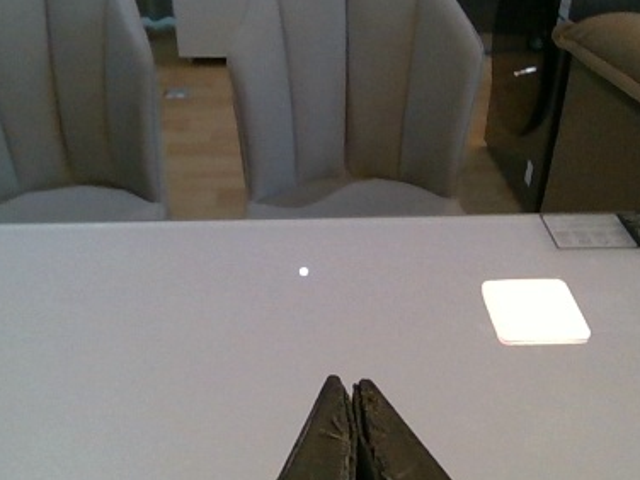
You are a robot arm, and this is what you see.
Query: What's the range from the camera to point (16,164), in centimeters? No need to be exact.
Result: Maybe 133 cm.
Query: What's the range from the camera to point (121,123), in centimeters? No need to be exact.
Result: Maybe 128 cm.
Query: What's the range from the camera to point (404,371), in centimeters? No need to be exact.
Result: Maybe 61 cm.
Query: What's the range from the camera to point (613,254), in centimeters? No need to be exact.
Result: Maybe 78 cm.
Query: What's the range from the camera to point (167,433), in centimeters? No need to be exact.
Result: Maybe 54 cm.
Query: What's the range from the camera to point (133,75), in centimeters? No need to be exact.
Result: Maybe 123 cm.
